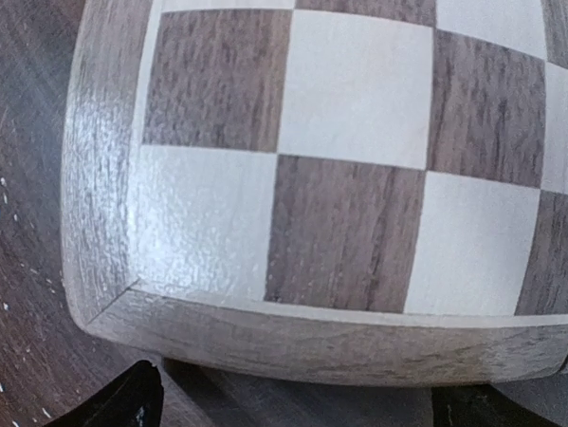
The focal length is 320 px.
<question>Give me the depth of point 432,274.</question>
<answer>I'd say 6.2cm.</answer>
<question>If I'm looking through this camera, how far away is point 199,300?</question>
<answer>6.7cm, roughly.</answer>
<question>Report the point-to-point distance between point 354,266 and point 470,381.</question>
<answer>Looks like 4.8cm.</answer>
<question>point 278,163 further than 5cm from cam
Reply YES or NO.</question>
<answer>YES</answer>
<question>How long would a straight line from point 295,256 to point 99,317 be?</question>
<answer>Approximately 5.3cm.</answer>
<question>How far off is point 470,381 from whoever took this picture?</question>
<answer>About 6.6cm from the camera.</answer>
